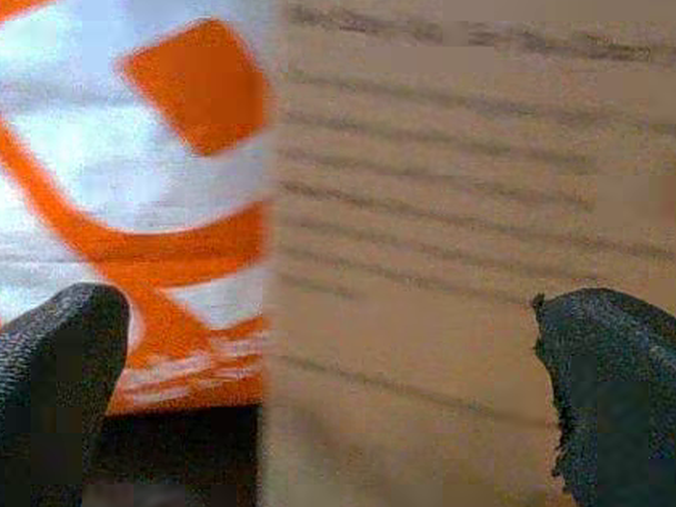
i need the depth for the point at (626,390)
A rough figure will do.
~8 cm.
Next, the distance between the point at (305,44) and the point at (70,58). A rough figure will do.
~12 cm.
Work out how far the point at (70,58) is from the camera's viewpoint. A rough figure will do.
~27 cm.
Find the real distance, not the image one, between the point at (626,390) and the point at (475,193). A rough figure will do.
~15 cm.
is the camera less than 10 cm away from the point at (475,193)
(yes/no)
No.
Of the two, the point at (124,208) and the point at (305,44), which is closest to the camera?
The point at (305,44).
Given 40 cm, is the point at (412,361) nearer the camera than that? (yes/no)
Yes.
